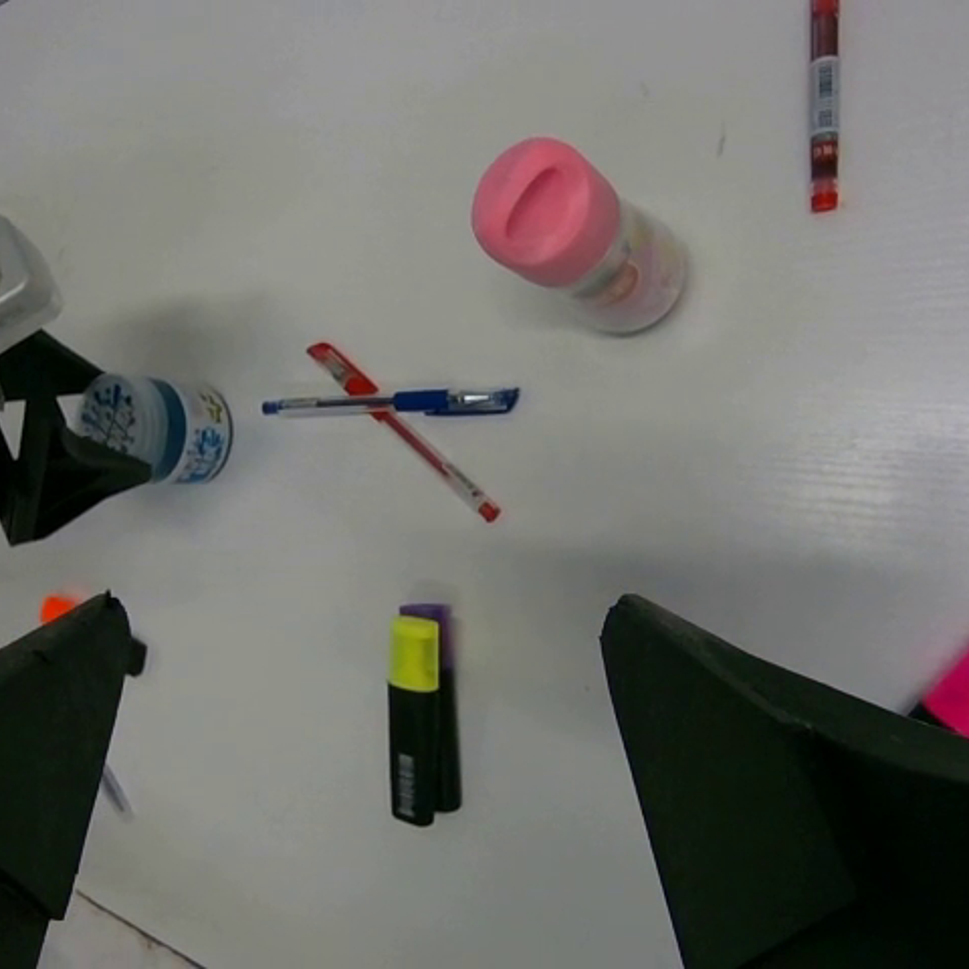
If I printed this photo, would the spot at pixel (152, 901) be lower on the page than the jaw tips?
Yes.
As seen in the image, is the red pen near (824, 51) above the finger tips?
Yes.
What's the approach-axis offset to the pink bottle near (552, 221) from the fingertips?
14.5 centimeters in the pointing direction.
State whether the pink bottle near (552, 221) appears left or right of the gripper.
From what I can see, right.
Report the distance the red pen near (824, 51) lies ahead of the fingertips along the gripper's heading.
Estimated 24.8 centimeters.
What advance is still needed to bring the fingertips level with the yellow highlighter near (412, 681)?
Close to 10.3 centimeters.
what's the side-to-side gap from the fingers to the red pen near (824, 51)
From here, 17.9 centimeters to the right.
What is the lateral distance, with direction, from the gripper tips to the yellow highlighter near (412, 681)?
Close to 2.0 centimeters to the right.
